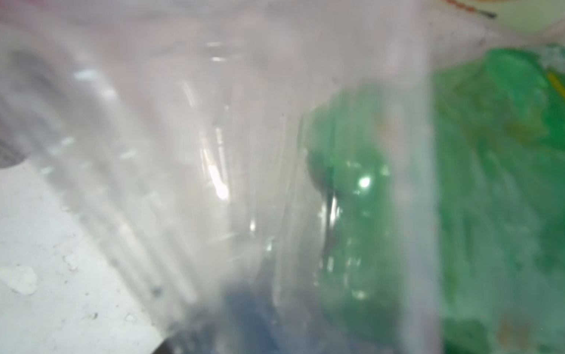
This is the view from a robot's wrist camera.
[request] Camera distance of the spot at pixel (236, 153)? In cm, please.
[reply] 9.7
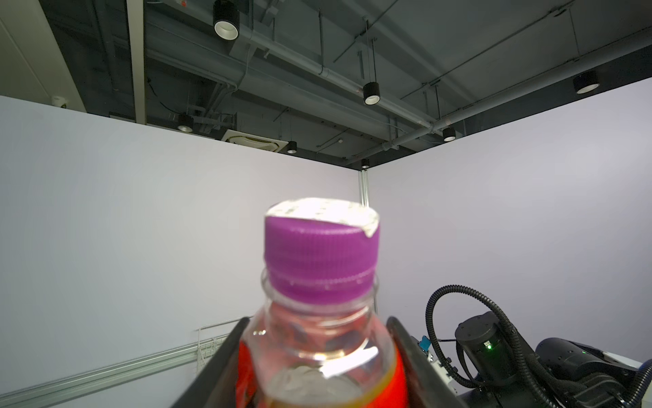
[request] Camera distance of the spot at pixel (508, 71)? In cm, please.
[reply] 250.4
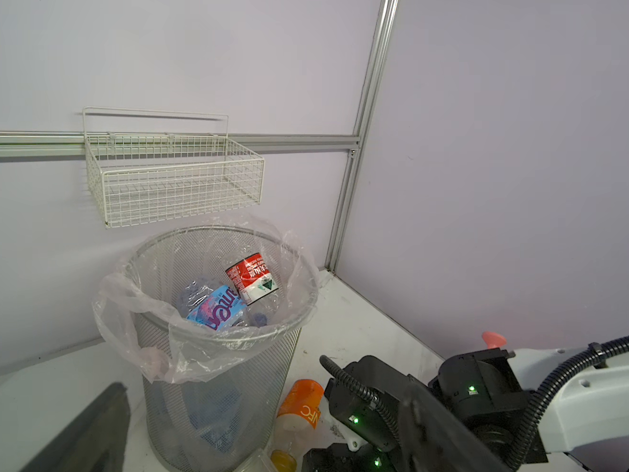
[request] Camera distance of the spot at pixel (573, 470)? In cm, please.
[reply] 65.9
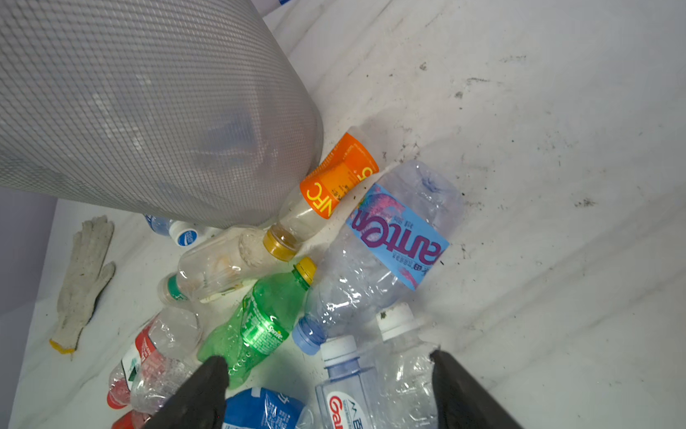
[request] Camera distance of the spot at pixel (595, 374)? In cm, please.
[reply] 21.4
